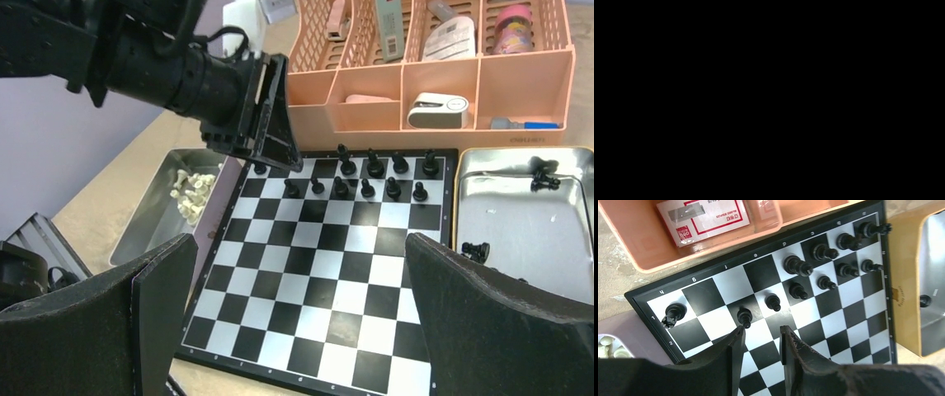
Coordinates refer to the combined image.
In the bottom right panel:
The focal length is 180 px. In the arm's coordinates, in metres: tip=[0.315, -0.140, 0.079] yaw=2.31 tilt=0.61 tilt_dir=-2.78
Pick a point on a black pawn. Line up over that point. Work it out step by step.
Black pawn: pixel (744, 316)
Where the gripper would land: (756, 311)
Gap right in the image ≈ -0.013 m
Gap up in the image ≈ -0.004 m
Image right, in the arm's axes = (cos(yaw), sin(yaw)) = (cos(2.31), sin(2.31)) = (-0.674, 0.739)
Image up, in the arm's axes = (-sin(yaw), cos(yaw)) = (-0.739, -0.674)
Move = gap right × image right + gap up × image up = -0.013 × (-0.674, 0.739) + (-0.004) × (-0.739, -0.674) = (0.012, -0.007) m
Goal = tip + move = (0.315, -0.140) + (0.012, -0.007) = (0.327, -0.147) m
Distance to move = √(0.012² + (-0.007)²) = 0.014 m
Already lined up (within 0.02 m)? 0.014 < 0.02, so yes
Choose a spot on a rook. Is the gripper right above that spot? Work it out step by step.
Rook: pixel (675, 312)
Where the gripper would land: (756, 311)
Gap right in the image ≈ -0.078 m
Gap up in the image ≈ 0.008 m
Image right, in the arm's axes = (cos(yaw), sin(yaw)) = (cos(2.31), sin(2.31)) = (-0.674, 0.739)
Image up, in the arm's axes = (-sin(yaw), cos(yaw)) = (-0.739, -0.674)
Move = gap right × image right + gap up × image up = -0.078 × (-0.674, 0.739) + 0.008 × (-0.739, -0.674) = (0.047, -0.063) m
Goal = tip + move = (0.315, -0.140) + (0.047, -0.063) = (0.362, -0.203) m
Distance to move = √(0.047² + (-0.063)²) = 0.079 m
Lined up (within 0.02 m)? 0.079 ≥ 0.02, so no
